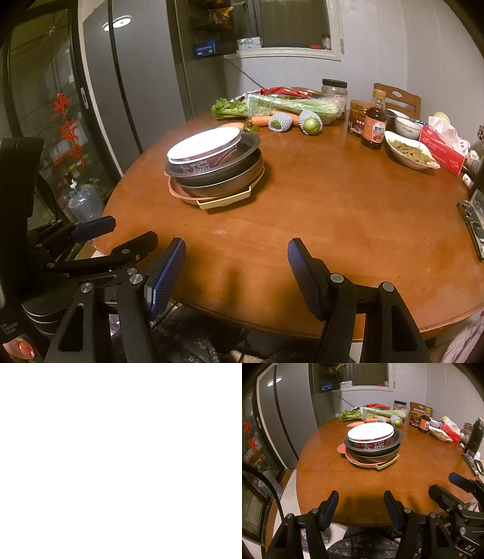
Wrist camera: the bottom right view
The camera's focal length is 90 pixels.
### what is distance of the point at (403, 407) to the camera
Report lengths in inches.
19.6

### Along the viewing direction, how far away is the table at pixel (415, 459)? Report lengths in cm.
25.6

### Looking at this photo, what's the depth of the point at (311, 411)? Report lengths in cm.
65.4

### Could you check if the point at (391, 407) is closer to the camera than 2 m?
Yes.

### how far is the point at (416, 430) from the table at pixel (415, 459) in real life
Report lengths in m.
0.294

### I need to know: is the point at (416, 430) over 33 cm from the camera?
Yes.

